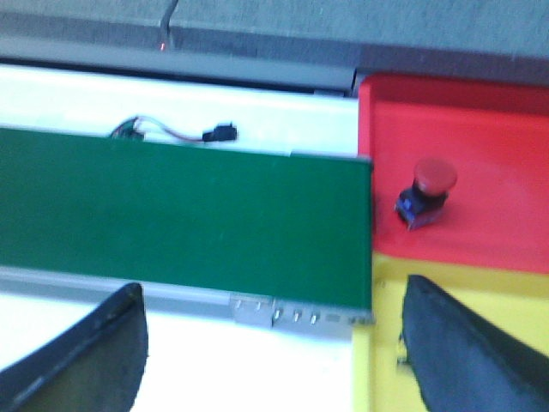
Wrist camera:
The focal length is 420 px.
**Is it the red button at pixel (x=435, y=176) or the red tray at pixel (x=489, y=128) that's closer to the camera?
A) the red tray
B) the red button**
B) the red button

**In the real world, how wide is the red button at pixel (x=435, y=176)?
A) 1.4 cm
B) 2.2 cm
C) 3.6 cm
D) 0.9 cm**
C) 3.6 cm

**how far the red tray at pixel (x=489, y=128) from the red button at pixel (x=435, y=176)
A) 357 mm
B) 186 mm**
B) 186 mm

